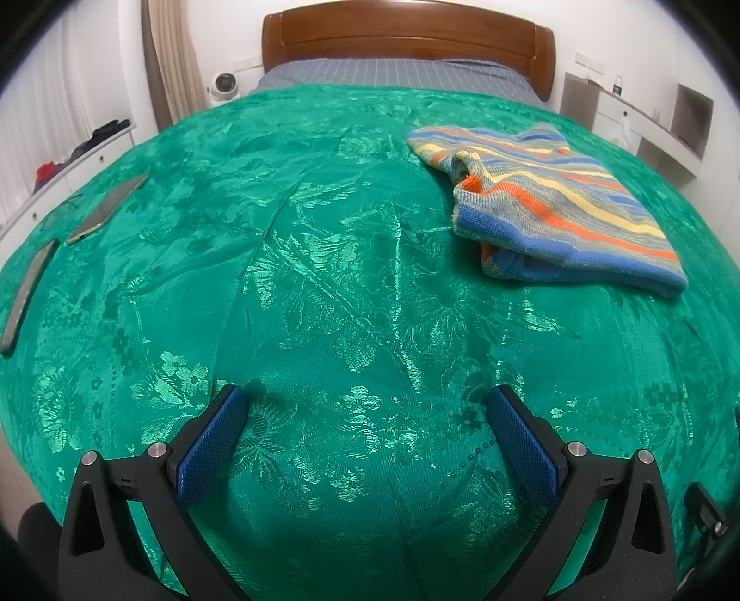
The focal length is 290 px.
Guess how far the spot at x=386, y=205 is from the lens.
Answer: ~0.171 m.
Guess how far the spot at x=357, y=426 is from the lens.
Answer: ~0.090 m.
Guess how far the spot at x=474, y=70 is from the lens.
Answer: ~1.041 m.
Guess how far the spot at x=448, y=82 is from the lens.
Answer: ~0.938 m.
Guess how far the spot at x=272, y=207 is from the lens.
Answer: ~0.176 m.
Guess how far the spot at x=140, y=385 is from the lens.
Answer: ~0.095 m.
